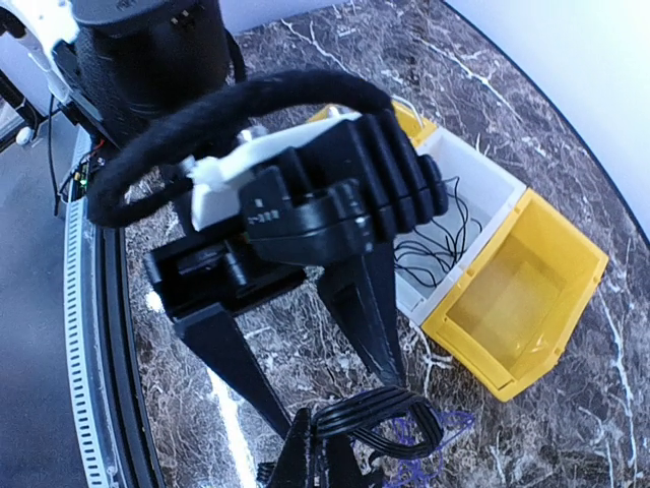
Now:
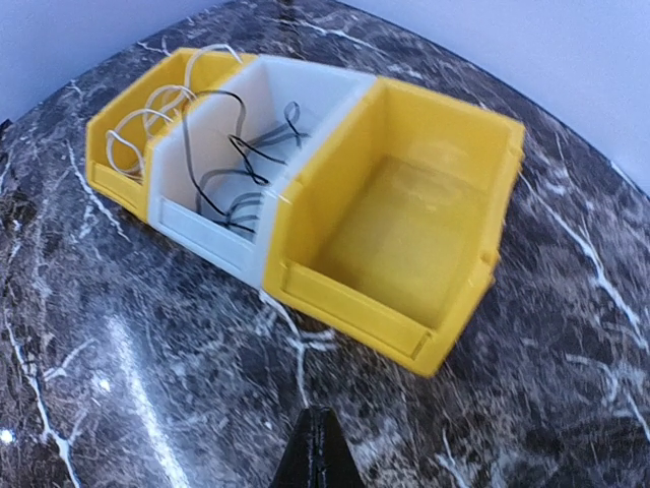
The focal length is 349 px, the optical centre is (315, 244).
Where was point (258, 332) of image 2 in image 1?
[405, 348]
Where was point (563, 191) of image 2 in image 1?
[617, 290]
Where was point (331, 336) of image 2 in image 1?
[450, 360]
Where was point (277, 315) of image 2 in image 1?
[419, 339]
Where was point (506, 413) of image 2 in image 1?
[534, 431]
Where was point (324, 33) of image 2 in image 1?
[470, 75]
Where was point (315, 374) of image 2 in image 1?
[435, 383]
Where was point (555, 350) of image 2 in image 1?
[573, 401]
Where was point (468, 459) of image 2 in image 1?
[506, 452]
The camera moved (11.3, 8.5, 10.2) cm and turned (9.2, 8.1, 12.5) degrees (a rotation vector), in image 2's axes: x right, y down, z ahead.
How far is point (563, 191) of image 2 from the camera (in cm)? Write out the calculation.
In image 1: (617, 290)
Lens distortion: too large to triangulate
Depth by eye ~ 27.0 cm
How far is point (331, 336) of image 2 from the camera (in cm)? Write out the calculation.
In image 1: (450, 360)
Lens distortion: too large to triangulate
Depth by eye ~ 23.1 cm
